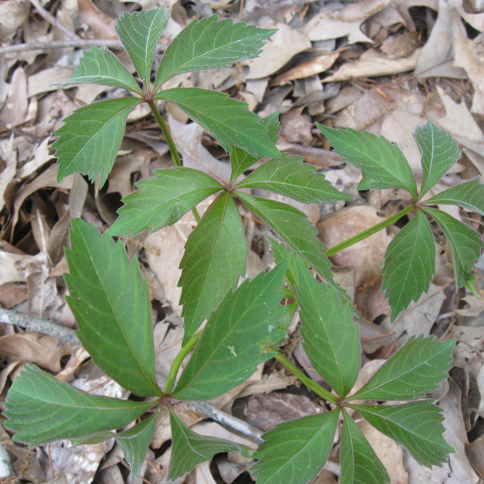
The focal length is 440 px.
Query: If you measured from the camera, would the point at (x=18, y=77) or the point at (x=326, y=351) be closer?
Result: Weighing the point at (x=18, y=77) against the point at (x=326, y=351) for camera distance, the nearer is the point at (x=326, y=351).
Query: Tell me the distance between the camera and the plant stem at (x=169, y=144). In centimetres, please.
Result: The depth of the plant stem at (x=169, y=144) is 23.4 centimeters.
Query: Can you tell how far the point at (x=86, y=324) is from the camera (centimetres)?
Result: From the lens, the point at (x=86, y=324) is about 17.1 centimeters away.
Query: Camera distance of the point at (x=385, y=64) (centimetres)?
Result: From where the picture was taken, the point at (x=385, y=64) is about 37.0 centimeters away.
